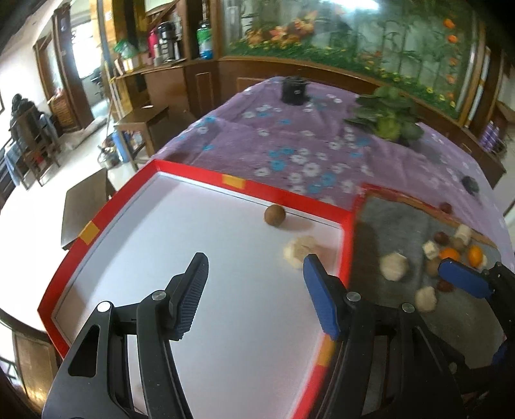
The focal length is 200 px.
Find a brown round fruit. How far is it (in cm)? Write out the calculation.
Pixel: (275, 217)
Edges: (271, 226), (278, 205)
Apparent size = sqrt((278 - 271)^2 + (226 - 205)^2) = 22 px
Real size ≈ 2.2 cm
Depth = focal length * real size / apparent size = 200 * 2.2 / 22 = 20.0 cm
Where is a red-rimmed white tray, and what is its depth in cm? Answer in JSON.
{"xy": [232, 181], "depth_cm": 22.0}
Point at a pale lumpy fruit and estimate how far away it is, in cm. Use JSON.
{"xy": [301, 249], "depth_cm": 17.0}
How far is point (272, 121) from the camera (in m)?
0.36
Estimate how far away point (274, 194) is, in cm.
20.8
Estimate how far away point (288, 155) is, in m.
0.29
